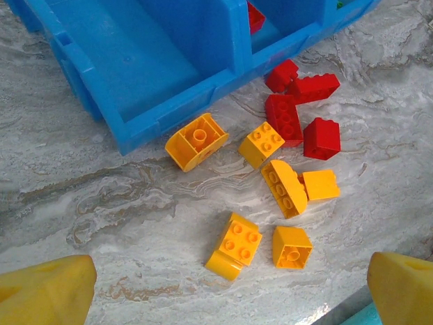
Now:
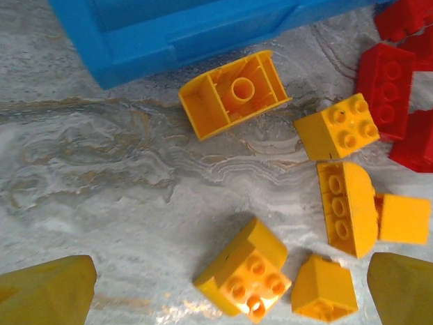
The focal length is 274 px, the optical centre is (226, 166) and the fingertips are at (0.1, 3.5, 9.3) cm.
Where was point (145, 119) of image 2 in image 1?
[147, 170]
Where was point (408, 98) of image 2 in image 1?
[297, 118]
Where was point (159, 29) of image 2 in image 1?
[150, 115]
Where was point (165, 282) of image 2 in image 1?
[185, 270]
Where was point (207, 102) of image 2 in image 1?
[182, 147]
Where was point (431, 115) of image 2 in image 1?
[314, 123]
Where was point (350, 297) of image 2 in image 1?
[306, 241]
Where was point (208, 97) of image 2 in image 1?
[182, 144]
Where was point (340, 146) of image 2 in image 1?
[264, 151]
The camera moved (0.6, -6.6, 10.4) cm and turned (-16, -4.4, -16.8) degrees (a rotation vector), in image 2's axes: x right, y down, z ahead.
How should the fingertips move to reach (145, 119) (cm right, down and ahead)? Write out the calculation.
Match in image 1: (147, 170)
Lens distortion: small
Corrected for the turn = (147, 170) rotated by (16, 4.4, 16.8) degrees = (180, 72)
Shift in y = 72 - 119 = -47 px
Pixels from centre = 72 - 166 = -94 px
Depth = (focal length × move down - pixels from centre × move ahead) / shift = (274 × (-6.6) - (-94) × 10.4) / (-47) = (-1808.4 - (-977.6)) / (-47) = -830.8 / (-47) = 17.7 cm
Right of the camera = (x - centre x) × depth / focal length = (145 - 226) × 17.7 / 274 = -5.2 cm
Down from the camera = (y - centre y) × depth / focal length = (119 - 166) × 17.7 / 274 = -3.0 cm
From the fingertips = (right, down, depth) - fingertips = (-5.2, -3.0, 17.7) - (0.1, 3.5, 9.3) = (-5.3, -6.5, 8.4) cm
If I closed now, would that point be between the fingertips? no
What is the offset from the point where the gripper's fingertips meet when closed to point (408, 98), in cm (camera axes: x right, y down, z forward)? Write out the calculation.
Match in image 1: (297, 118)
Lens distortion: small
Corrected for the turn = (297, 118) rotated by (16, 4.4, 16.8) degrees = (351, 61)
Shift in x = 351 - 408 = -57 px
Pixels from centre = 351 - 226 = 125 px
Depth = (focal length × move right - pixels from centre × move ahead) / shift = (274 × 0.6 - 125 × 10.4) / (-57) = (164.4 - 1300) / (-57) = -1135.6 / (-57) = 19.9 cm
Right of the camera ≈ 13.4 cm
Down from the camera ≈ -5.0 cm
From the fingertips = (right, down, depth) - fingertips = (13.4, -5.0, 19.9) - (0.1, 3.5, 9.3) = (13.3, -8.5, 10.6) cm
If I closed now, would that point be between the fingertips? no
